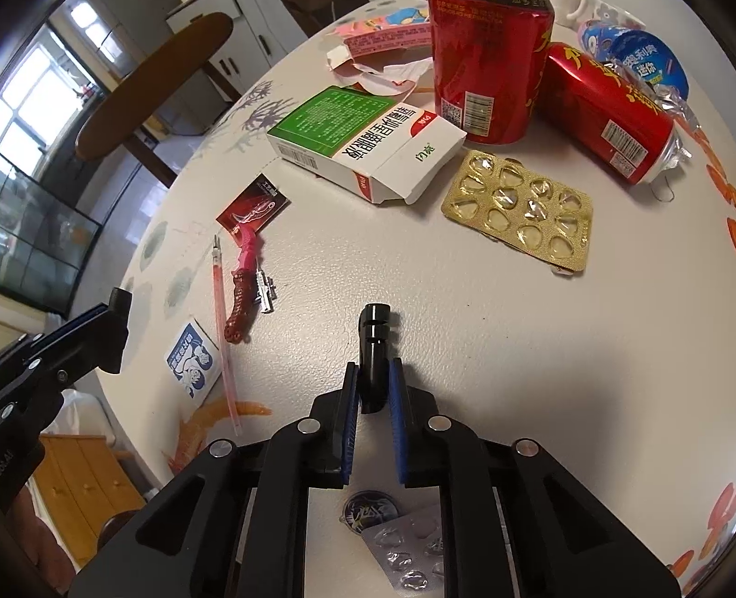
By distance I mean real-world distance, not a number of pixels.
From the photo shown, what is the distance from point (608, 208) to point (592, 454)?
5.73 inches

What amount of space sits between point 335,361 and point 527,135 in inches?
7.47

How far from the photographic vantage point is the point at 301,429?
0.246 ft

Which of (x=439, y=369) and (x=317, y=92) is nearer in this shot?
(x=439, y=369)

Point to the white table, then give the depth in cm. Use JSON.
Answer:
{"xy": [487, 331], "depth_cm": 12.6}

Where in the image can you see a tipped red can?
[609,111]

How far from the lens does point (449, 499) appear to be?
0.05m

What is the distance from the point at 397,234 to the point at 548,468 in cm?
12.6

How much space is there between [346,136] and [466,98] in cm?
7.1

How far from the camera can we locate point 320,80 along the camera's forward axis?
20.9cm

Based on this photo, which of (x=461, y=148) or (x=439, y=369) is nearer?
(x=439, y=369)

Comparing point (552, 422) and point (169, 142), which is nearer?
point (552, 422)

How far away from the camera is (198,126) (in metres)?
1.38

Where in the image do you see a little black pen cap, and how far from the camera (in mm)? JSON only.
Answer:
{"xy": [376, 337], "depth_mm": 124}

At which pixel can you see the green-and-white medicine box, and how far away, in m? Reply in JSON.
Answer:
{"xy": [364, 133], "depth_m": 0.142}

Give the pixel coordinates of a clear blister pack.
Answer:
(407, 555)

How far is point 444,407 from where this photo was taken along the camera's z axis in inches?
4.74

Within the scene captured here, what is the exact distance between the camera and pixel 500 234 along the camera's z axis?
0.13 m

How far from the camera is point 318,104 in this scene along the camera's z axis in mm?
159

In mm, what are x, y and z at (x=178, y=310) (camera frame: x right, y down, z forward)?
(-130, 8, 165)

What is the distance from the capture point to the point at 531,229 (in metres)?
0.13

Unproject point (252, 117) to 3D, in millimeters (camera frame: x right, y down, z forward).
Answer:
(-107, -167, 211)

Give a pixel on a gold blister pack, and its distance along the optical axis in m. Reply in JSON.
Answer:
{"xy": [519, 211], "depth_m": 0.136}
